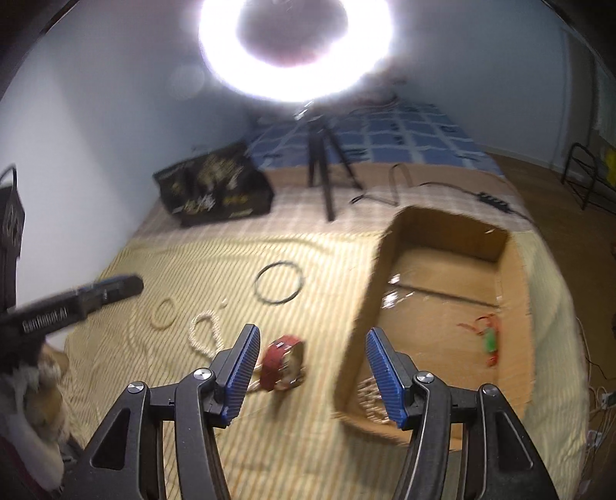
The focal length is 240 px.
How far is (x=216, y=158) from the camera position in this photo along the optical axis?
0.372m

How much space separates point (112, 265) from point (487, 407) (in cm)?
68.2

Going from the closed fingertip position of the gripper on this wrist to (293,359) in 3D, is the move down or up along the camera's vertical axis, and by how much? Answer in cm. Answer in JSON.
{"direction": "down", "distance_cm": 5.6}

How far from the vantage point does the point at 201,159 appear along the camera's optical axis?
1.226ft

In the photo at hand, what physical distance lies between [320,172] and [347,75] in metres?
0.171

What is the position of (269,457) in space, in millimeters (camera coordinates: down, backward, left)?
(192, -180, 41)

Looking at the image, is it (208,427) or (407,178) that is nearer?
(208,427)

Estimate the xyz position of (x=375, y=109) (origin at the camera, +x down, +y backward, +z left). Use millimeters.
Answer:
(-730, -886, -300)

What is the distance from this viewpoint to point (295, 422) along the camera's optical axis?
0.202 metres

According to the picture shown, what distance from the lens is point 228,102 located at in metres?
0.861

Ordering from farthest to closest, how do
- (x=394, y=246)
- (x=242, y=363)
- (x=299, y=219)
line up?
(x=299, y=219), (x=394, y=246), (x=242, y=363)

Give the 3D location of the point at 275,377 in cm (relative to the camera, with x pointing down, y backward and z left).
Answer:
(10.0, -19.8, 3.2)

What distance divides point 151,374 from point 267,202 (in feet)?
1.189

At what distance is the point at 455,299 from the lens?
0.814 ft

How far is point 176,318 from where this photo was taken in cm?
31.7

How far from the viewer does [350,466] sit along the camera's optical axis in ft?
0.534

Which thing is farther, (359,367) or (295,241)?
(295,241)

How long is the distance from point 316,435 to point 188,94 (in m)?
1.034

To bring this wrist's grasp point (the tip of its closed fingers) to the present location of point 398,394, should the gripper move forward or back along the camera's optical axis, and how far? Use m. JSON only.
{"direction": "back", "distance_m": 0.057}

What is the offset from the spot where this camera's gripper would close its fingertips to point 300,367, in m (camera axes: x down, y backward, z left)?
(0.071, -0.109, 0.012)

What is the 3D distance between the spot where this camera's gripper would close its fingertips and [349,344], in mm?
73

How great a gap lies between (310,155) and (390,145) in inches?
14.14

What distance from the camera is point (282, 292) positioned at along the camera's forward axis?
31.7 centimetres

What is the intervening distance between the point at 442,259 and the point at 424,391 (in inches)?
10.54

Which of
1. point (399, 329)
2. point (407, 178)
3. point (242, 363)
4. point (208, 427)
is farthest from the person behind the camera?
point (407, 178)

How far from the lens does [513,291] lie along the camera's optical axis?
20.1 cm

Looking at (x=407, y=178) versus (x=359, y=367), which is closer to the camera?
(x=359, y=367)
